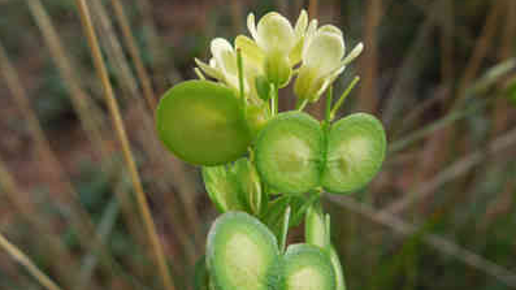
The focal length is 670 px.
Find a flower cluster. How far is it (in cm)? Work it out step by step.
Pixel: (281, 57)
Edge pixels: (196, 63), (361, 50)
Span in pixels = √((361 - 196)² + (63 - 50)²) = 166 px
Physical span ≈ 1.2 cm
Distance from the camera = focal length · physical span / span in pixels = 670 · 1.2 / 166 = 4.8 cm
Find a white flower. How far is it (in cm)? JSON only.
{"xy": [321, 60], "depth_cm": 4.8}
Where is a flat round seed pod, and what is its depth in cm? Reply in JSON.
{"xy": [243, 263], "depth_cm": 4.2}
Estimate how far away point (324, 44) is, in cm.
4.8
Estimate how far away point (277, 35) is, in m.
0.05
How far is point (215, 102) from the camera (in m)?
0.04
